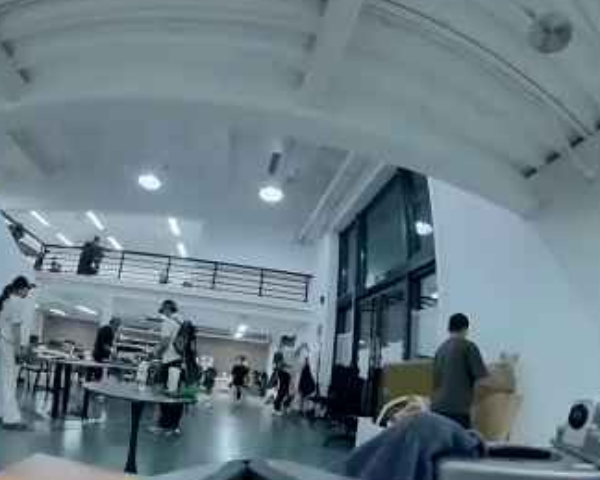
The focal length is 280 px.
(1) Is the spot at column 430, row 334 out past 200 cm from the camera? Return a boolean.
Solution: true
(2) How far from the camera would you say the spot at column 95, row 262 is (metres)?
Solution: Roughly 5.757 m from the viewpoint.
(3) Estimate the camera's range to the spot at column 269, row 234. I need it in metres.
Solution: That's 6.831 m.
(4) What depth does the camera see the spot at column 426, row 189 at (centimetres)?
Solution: Estimated at 461.8 cm.
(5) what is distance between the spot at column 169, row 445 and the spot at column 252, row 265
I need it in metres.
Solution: Roughly 4.551 m.
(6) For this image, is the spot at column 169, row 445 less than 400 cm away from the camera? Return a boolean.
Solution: true
